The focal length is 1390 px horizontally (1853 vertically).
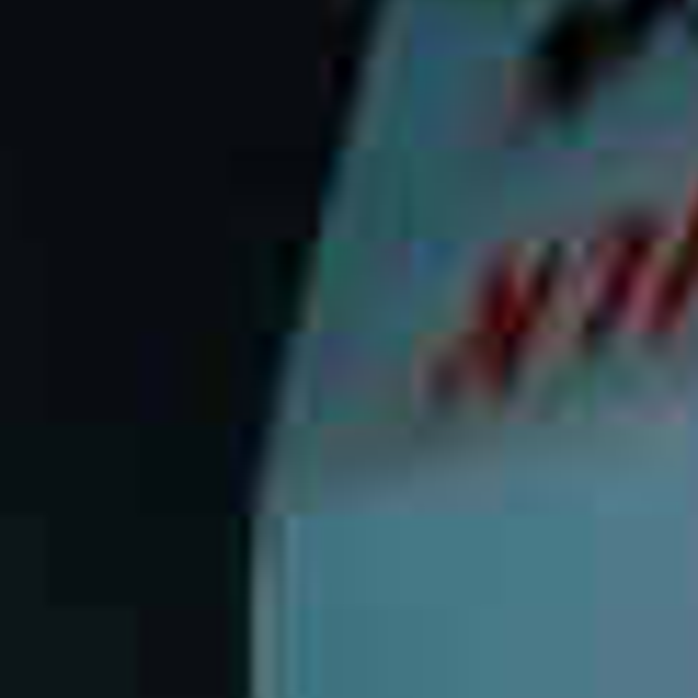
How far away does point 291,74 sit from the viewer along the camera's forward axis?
4.12 inches

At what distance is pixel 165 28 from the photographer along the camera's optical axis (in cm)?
10.3

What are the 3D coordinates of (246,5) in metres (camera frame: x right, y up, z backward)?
(-0.008, 0.019, -0.102)

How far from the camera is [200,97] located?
105mm

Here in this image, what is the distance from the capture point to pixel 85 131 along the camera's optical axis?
0.106 m

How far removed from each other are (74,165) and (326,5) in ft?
0.071

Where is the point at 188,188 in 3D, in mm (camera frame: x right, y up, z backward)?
(-13, 9, -109)

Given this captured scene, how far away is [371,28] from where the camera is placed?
4.05 inches

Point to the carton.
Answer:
[646,554]

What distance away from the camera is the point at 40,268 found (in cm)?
11.2

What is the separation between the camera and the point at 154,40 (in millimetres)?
103

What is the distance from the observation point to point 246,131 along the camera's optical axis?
0.107 metres
